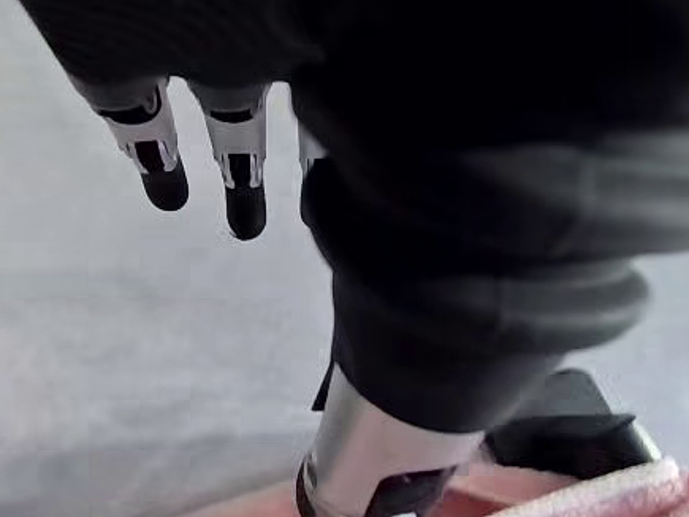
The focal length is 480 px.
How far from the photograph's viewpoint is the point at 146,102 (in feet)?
0.39

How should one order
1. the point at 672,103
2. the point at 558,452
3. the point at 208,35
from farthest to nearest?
1. the point at 558,452
2. the point at 208,35
3. the point at 672,103

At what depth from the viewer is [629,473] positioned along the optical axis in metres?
0.17

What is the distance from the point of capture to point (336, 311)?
0.06 metres

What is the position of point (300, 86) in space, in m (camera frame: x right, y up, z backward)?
(-0.005, 0.020, -0.057)

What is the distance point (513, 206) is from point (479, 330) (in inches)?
0.55

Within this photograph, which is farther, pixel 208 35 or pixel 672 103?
pixel 208 35

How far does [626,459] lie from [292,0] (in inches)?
8.02

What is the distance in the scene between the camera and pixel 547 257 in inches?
2.02

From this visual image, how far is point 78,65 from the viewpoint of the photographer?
0.294 ft

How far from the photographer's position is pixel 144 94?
115mm

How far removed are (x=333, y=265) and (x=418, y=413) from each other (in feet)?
0.08

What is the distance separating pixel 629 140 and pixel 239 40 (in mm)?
52

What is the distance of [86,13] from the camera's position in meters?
0.07

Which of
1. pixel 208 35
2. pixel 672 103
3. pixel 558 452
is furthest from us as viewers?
pixel 558 452

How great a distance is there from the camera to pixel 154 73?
8.9 cm

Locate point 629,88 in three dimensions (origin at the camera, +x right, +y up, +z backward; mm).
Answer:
(24, 14, -43)

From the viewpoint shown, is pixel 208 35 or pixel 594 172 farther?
pixel 208 35

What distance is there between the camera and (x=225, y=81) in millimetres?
86

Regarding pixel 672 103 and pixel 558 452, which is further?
pixel 558 452

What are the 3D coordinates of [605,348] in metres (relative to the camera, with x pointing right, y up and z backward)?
(0.124, -0.044, -0.237)

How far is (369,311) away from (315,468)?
0.05 m
